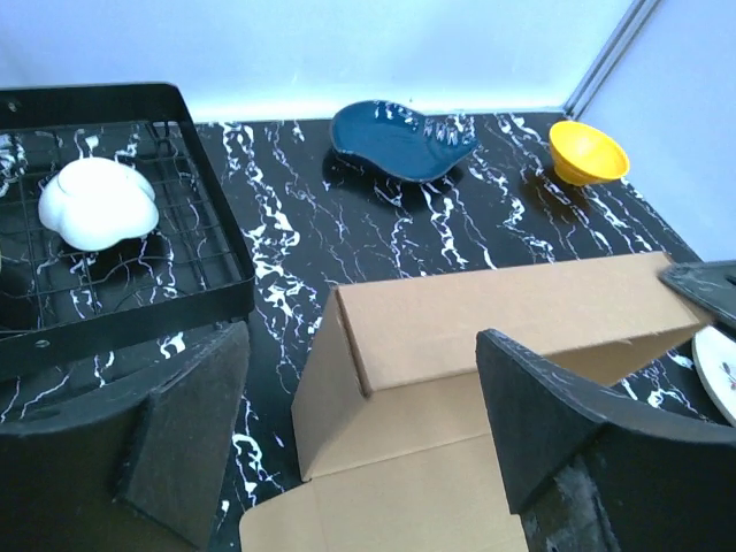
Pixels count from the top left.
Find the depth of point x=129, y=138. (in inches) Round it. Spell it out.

twenty inches

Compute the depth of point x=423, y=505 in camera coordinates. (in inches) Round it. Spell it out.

fourteen inches

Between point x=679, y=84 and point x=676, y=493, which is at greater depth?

point x=679, y=84

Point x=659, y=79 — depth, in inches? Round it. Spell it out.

twenty-eight inches

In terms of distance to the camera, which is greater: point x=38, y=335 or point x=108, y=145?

point x=108, y=145

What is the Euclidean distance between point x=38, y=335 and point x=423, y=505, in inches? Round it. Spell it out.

twelve inches

